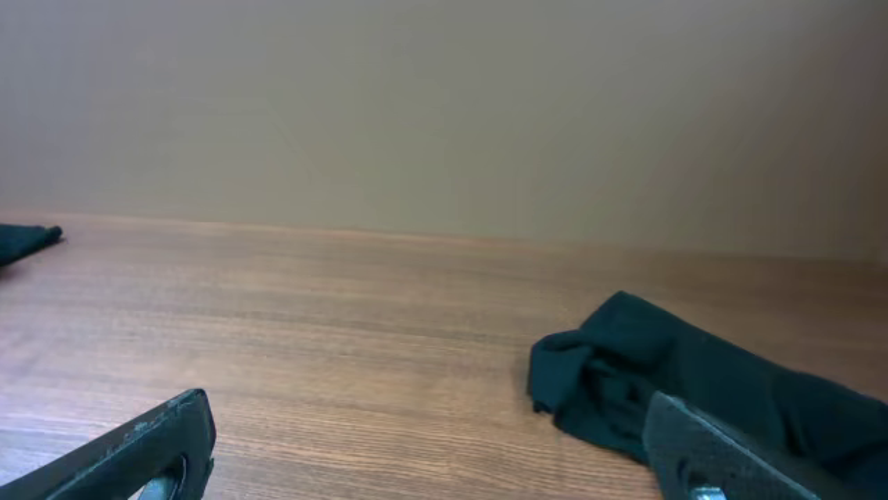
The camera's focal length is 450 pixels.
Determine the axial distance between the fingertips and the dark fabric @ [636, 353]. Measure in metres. About 0.204 m.
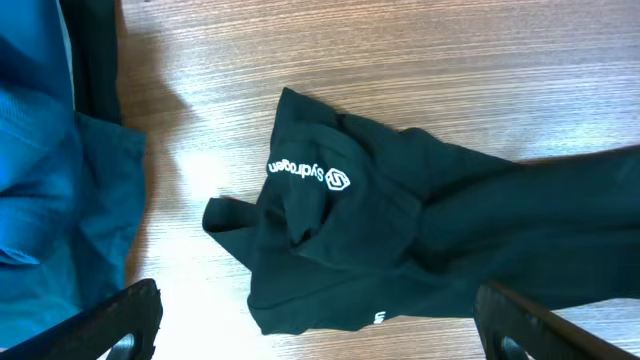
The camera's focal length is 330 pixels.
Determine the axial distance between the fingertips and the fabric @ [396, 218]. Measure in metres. About 0.168 m.
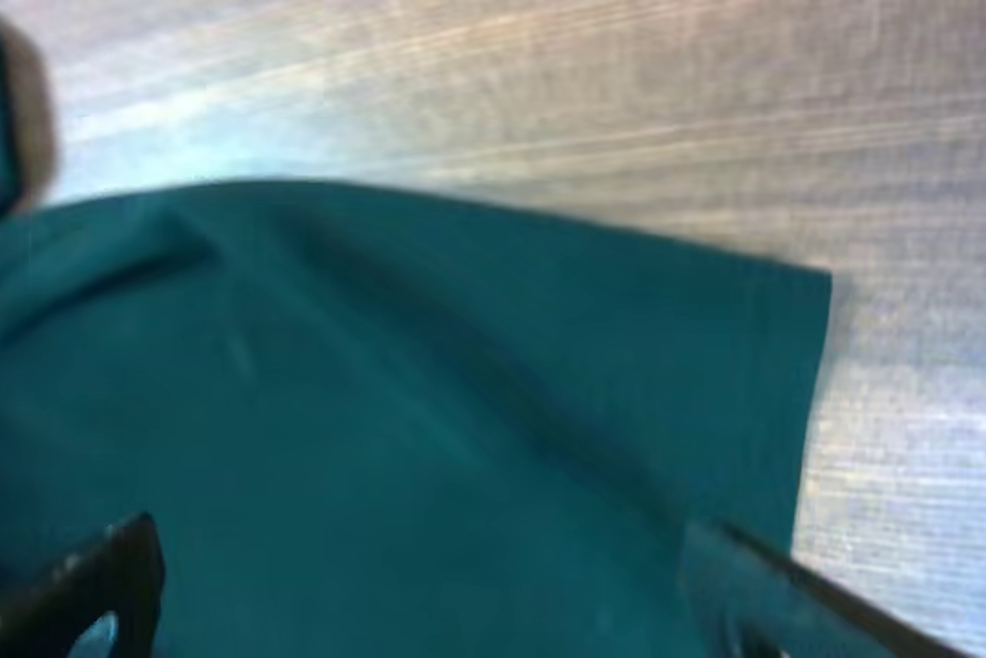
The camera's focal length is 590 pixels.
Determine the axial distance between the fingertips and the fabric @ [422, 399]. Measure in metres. About 0.090 m.
